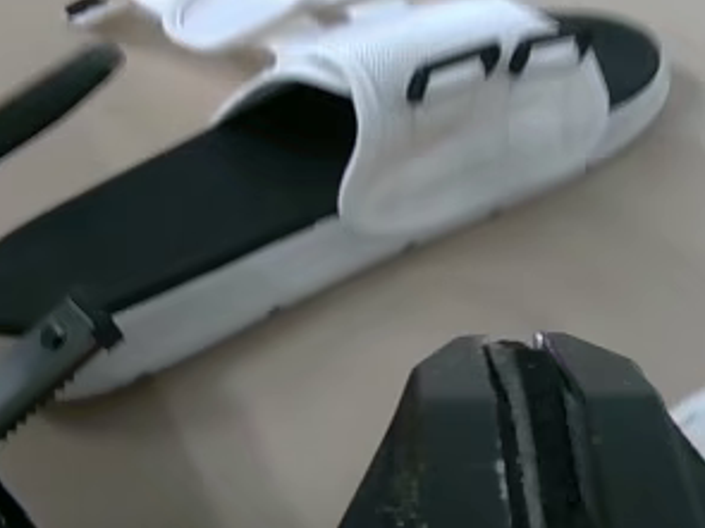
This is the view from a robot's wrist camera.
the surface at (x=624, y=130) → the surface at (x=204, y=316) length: 163 millimetres.
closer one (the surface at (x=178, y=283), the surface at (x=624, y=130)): The surface at (x=178, y=283).
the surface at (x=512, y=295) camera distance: 293 millimetres.
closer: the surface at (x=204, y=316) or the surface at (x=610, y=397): The surface at (x=610, y=397).
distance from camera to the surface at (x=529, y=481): 65 millimetres.
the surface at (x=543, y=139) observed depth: 312 millimetres.
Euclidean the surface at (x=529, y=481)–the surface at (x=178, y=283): 221 millimetres.
